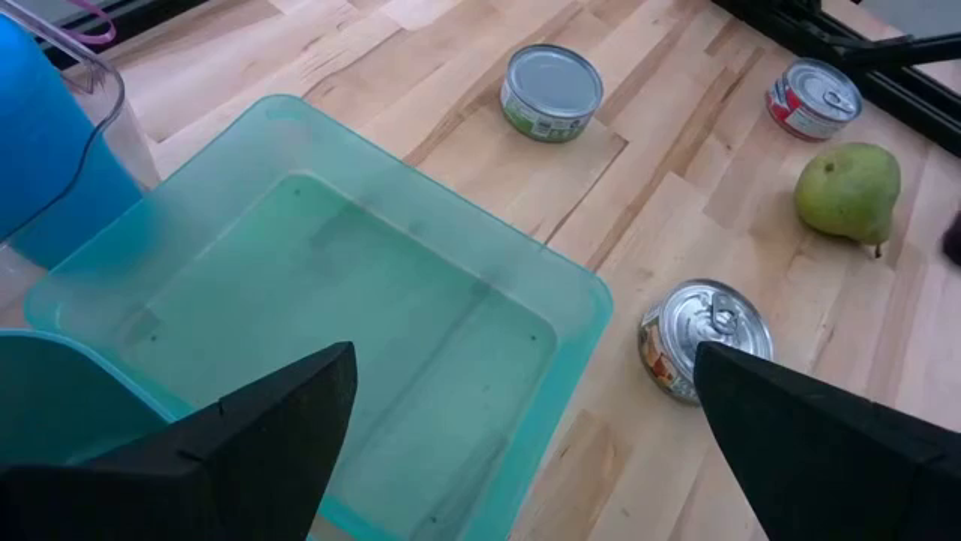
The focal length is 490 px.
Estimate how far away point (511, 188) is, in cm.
39.5
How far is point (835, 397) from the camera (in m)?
0.077
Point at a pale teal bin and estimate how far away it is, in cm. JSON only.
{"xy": [319, 248], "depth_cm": 33.9}
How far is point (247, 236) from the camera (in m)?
0.332
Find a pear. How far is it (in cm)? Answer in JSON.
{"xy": [849, 182], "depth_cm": 39.9}
